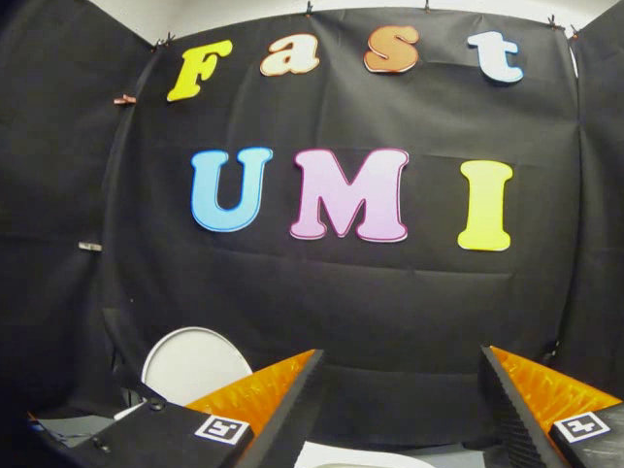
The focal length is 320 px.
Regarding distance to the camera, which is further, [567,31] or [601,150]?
[567,31]

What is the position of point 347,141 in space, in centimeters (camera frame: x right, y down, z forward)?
(10.5, -34.3, 98.8)

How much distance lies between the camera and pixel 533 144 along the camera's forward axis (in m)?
0.793

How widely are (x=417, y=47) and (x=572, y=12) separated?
0.830m

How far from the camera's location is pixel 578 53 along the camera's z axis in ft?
2.176

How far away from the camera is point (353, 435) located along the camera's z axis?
899 mm

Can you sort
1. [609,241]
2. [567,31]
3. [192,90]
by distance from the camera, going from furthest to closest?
1. [192,90]
2. [567,31]
3. [609,241]

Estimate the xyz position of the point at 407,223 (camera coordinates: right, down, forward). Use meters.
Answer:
(0.276, -0.034, 0.900)

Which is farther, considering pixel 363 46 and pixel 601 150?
pixel 363 46

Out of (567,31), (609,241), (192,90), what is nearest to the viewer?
(609,241)

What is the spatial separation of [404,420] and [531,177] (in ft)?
3.317

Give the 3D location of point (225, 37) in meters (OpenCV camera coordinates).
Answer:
(-0.520, -1.066, 1.252)

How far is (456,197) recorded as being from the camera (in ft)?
2.829

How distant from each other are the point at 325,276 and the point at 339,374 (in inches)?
14.33

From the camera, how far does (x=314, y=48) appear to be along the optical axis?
1.089m

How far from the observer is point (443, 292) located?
85.2 centimetres

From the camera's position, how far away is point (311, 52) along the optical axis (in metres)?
1.091

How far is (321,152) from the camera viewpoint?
1.006 meters

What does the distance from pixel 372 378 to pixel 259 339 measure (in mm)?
392

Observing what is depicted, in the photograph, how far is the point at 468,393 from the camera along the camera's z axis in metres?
0.808

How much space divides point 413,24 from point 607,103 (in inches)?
32.41

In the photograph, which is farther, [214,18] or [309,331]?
[214,18]

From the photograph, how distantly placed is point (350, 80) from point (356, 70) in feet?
0.181
